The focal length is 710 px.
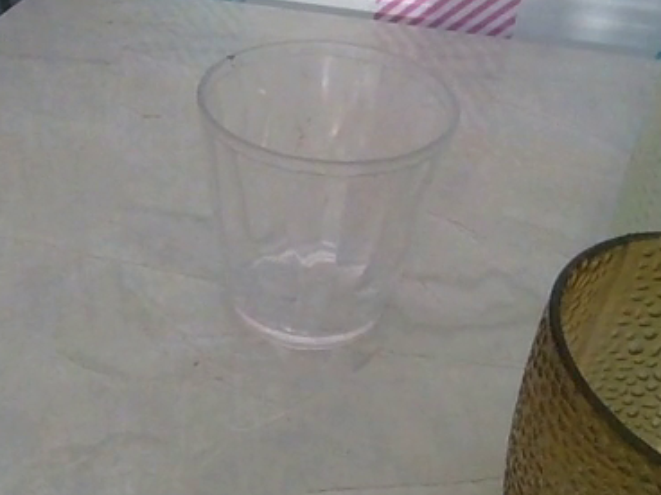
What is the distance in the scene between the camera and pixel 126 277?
250 millimetres

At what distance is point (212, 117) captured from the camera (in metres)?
0.20

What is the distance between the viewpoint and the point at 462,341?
24.1cm

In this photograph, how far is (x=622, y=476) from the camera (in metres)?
0.12

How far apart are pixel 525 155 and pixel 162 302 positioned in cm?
18.9

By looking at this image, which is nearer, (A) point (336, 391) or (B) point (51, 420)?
(B) point (51, 420)

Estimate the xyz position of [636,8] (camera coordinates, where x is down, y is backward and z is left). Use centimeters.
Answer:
(-14.1, -44.4, -18.0)

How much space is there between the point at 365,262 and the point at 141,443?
84mm

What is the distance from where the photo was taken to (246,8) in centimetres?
45.2

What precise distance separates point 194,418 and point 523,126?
0.23 m

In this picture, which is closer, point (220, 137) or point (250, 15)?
point (220, 137)

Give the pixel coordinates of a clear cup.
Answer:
(326, 194)

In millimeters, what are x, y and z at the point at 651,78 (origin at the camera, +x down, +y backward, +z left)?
(-94, -420, -179)

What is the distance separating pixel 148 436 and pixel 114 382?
2.4 cm

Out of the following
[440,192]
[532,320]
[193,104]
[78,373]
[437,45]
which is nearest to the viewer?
[78,373]

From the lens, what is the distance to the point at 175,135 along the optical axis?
12.92 inches

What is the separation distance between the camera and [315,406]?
0.700 feet

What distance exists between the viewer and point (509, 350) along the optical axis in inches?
9.46
